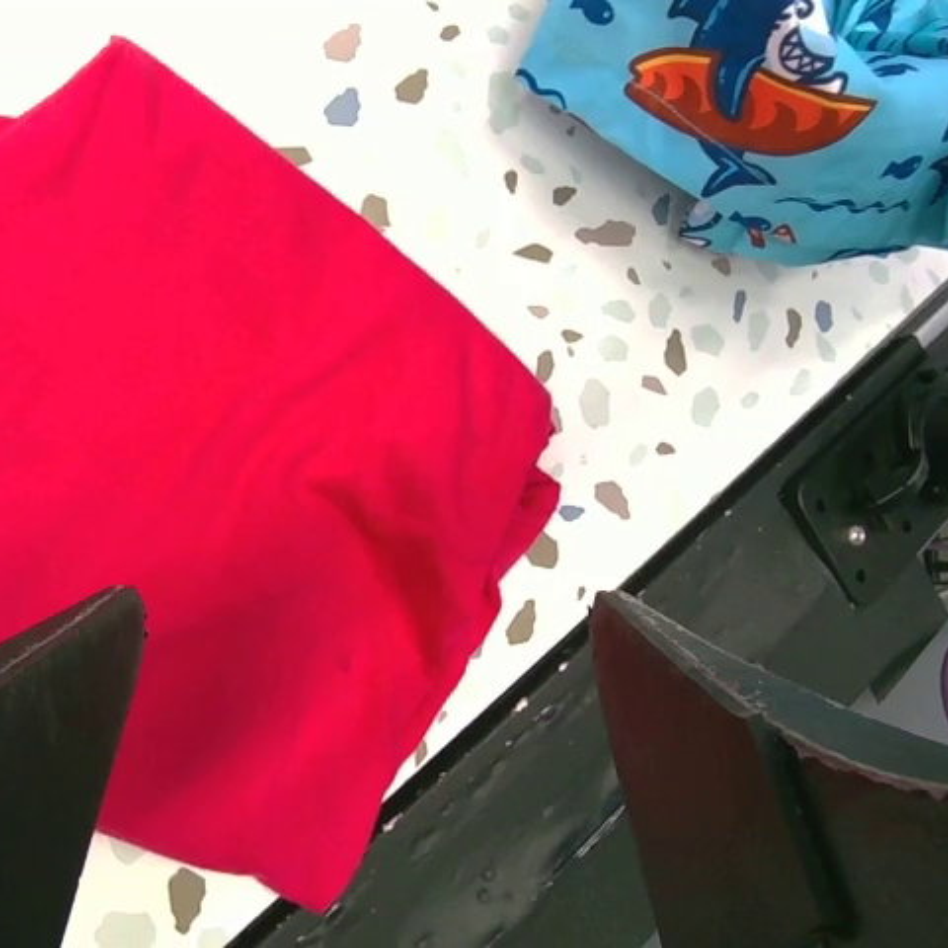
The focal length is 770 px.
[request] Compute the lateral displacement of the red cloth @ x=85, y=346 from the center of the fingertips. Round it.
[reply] Approximately 9 centimeters left.
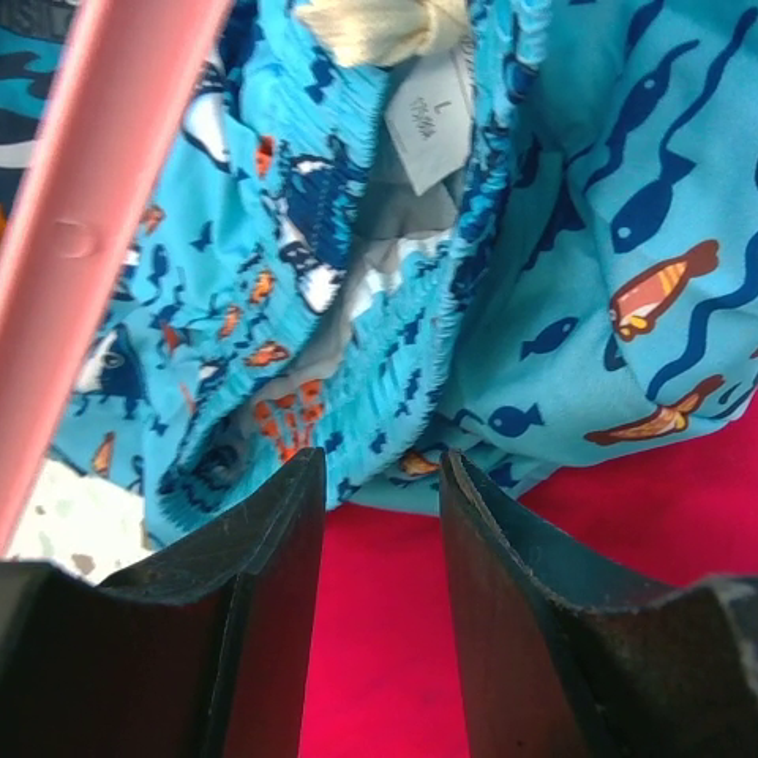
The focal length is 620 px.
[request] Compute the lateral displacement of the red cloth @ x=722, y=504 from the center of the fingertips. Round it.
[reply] Approximately 10 centimeters right.
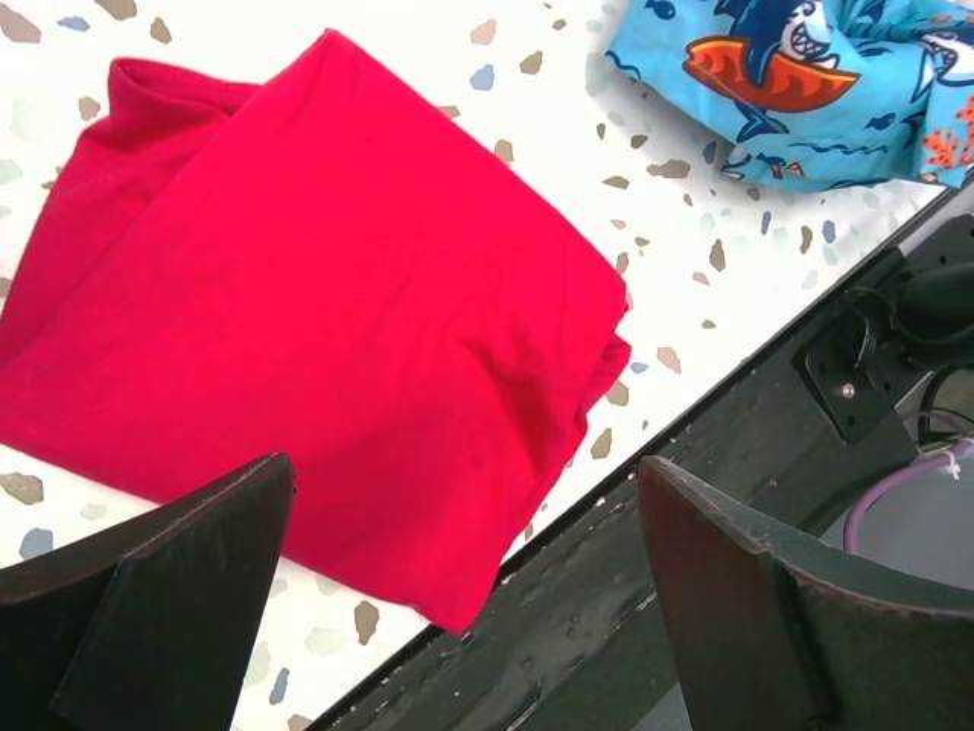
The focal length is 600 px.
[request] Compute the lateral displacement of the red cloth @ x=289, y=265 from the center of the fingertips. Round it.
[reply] Approximately 8 centimeters left.
